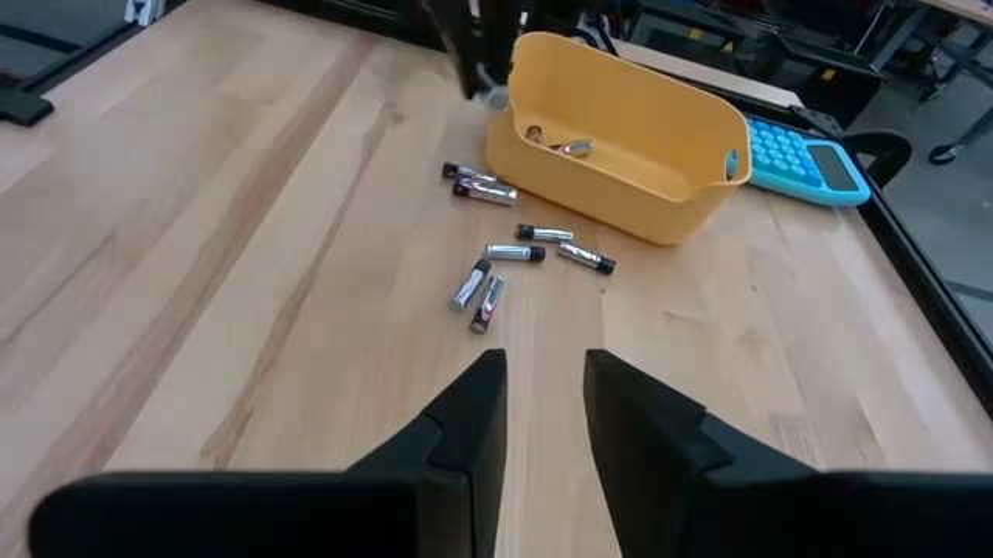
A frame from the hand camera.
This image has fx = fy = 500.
Which way should the yellow plastic tray at pixel (x=657, y=168) slide to reach the farther side edge of the photo, left or right? Answer: left
In a left-to-right mirrored copy of this picture, which half holds the part of the yellow plastic tray at pixel (x=657, y=168): left or right? Answer: left
